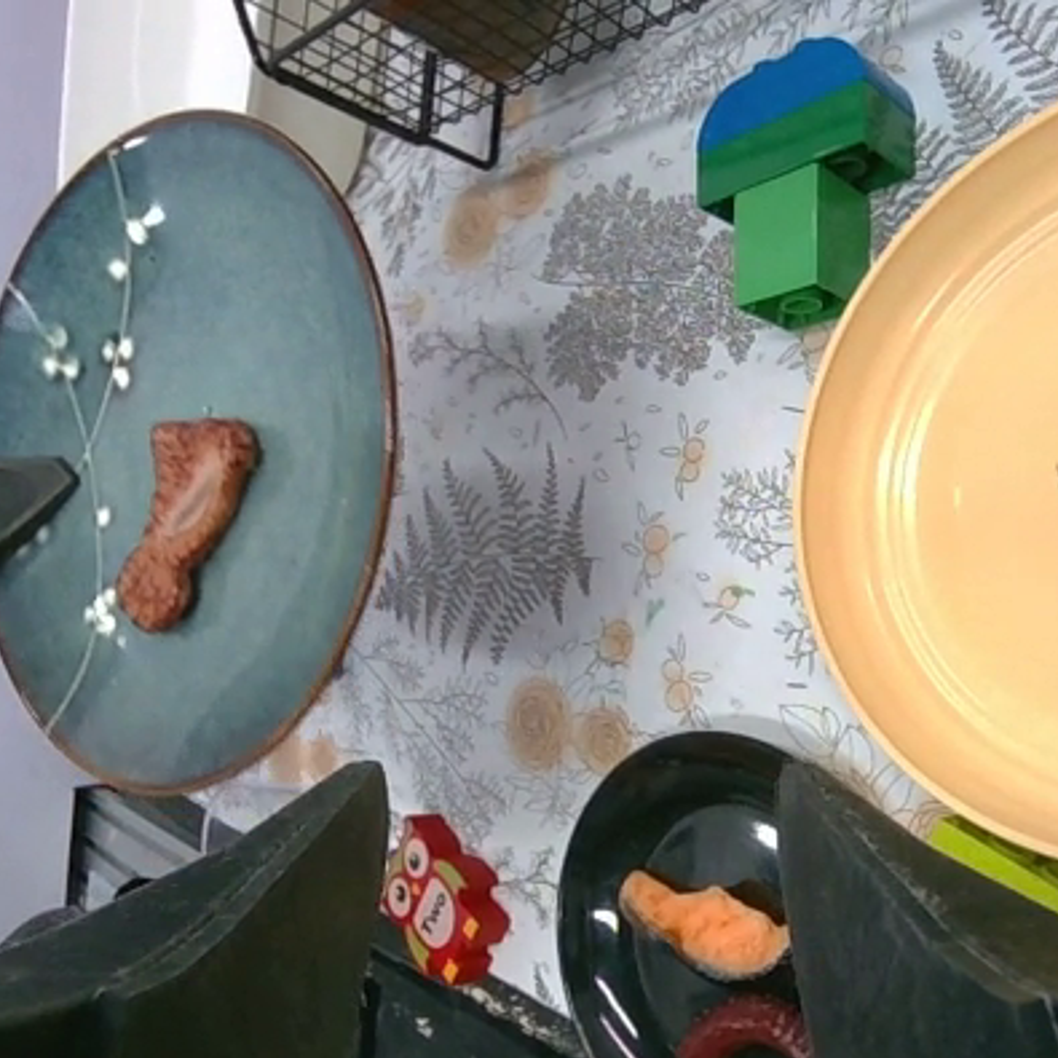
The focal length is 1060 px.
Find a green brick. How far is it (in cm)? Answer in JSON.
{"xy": [799, 226], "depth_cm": 32.3}
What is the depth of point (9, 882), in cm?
78.0
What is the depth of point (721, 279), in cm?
38.4
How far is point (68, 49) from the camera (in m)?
0.67
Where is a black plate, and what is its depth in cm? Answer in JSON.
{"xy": [681, 815], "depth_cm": 37.4}
